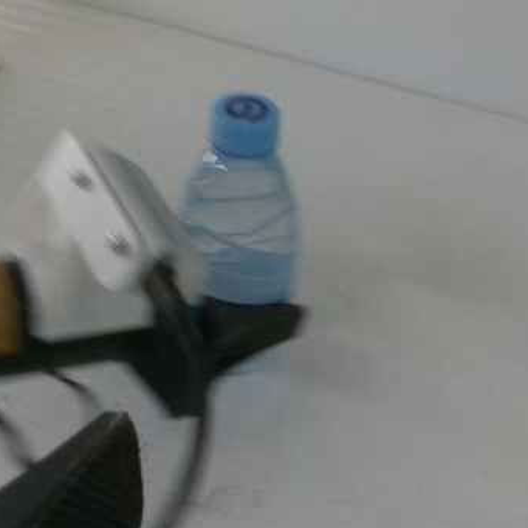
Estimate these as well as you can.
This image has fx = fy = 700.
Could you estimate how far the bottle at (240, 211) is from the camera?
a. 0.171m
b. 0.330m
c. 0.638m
b
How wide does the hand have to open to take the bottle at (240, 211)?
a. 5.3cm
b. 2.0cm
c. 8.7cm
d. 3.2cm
a
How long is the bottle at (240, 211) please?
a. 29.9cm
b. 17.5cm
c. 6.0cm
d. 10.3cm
d
